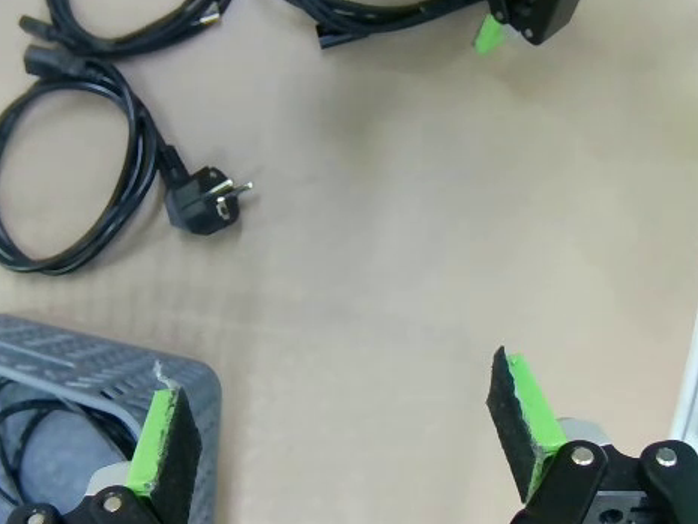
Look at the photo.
**Question:** Depth reading at pixel (679, 338)?
**Answer:** around 12.1in

**Question:** What's the distance between pixel (679, 338) and pixel (425, 29)?
**Answer:** around 10.1in

**Question:** Estimate the true distance between pixel (24, 156) and pixel (551, 180).
**Answer:** around 14.2in

**Question:** What's the z-distance of pixel (425, 29) from the camera?
**Answer:** around 12.4in

**Question:** i need the depth for pixel (125, 515)
**Answer:** around 3.3in

